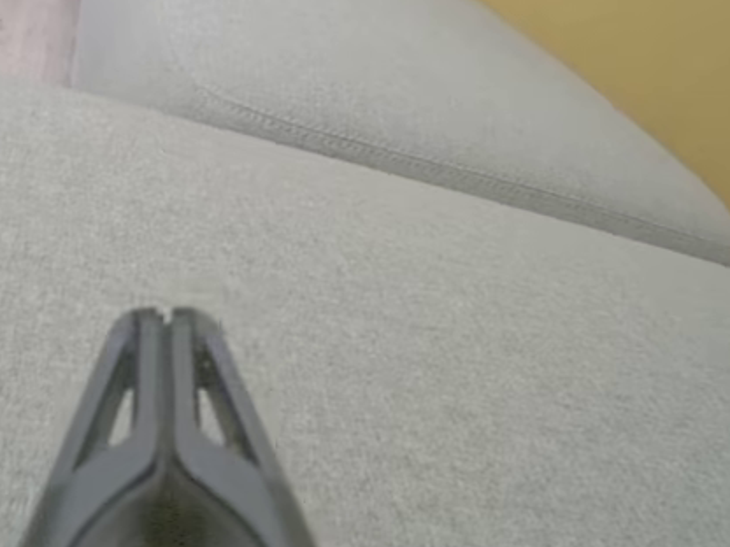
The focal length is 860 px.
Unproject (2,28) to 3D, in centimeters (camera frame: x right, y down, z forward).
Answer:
(-65.8, -45.5, 147.4)

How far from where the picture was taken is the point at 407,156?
2.160ft

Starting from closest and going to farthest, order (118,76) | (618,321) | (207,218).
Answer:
(207,218)
(618,321)
(118,76)

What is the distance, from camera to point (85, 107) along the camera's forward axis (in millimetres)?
394

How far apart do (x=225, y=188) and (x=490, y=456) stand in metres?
0.161

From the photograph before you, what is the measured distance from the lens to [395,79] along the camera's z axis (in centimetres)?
71.8

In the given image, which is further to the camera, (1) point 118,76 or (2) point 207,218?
(1) point 118,76

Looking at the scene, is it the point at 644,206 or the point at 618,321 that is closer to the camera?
the point at 618,321

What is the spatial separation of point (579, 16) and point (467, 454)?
1.070 meters

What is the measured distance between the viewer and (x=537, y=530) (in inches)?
9.95

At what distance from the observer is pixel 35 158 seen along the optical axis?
0.316 metres

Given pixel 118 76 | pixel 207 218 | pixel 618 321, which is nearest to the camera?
pixel 207 218

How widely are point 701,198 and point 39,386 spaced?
2.412 feet

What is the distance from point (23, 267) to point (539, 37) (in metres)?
1.150

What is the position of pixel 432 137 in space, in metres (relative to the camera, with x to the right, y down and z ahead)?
(0.048, -0.104, 0.681)

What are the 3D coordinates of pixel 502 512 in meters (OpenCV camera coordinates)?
(0.037, 0.067, 0.252)

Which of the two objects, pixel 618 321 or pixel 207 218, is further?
pixel 618 321

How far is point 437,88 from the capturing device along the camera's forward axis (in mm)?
736

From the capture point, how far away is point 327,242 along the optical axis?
0.351 meters

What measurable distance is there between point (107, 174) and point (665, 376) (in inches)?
9.14

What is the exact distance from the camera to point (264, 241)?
1.074 ft

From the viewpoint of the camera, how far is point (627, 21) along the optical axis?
1.135 metres

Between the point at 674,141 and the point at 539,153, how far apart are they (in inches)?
13.19
